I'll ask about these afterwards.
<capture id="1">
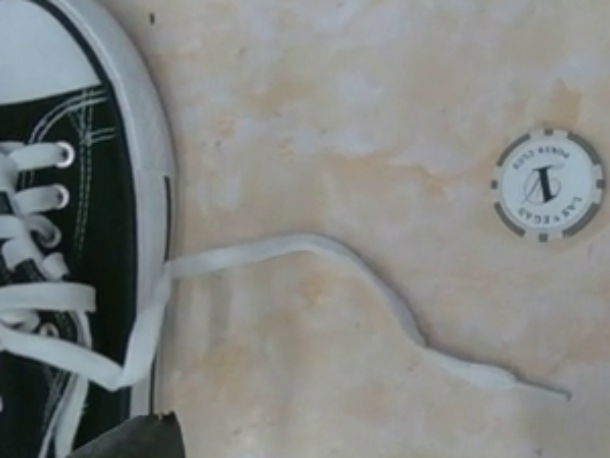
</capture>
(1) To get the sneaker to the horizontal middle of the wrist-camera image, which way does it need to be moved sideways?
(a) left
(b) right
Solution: (b) right
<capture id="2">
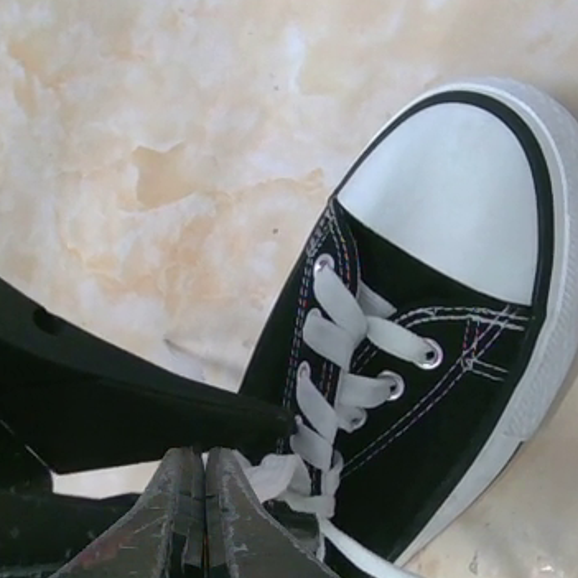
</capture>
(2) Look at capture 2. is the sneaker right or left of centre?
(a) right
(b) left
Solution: (a) right
